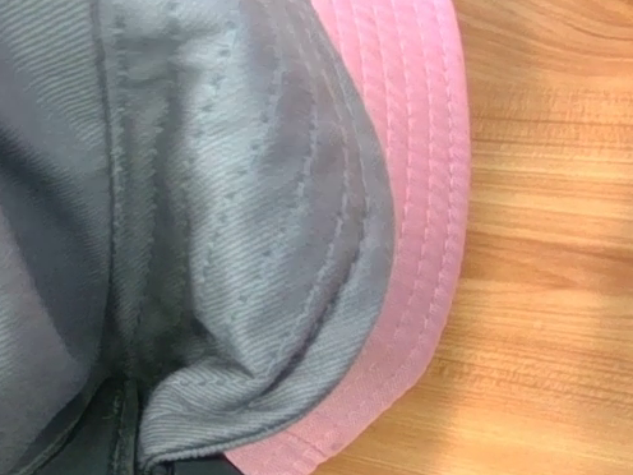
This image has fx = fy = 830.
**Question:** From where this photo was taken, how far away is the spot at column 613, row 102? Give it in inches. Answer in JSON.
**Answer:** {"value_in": 10.0}

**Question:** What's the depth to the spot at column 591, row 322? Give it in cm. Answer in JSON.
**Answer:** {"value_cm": 24.3}

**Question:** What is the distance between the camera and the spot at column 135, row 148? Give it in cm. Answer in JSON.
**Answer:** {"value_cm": 11.1}

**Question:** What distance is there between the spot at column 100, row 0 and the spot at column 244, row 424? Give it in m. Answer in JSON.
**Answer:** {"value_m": 0.058}

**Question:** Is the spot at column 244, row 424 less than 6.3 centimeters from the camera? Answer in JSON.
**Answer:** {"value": false}

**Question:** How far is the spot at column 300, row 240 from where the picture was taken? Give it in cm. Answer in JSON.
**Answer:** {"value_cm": 11.0}

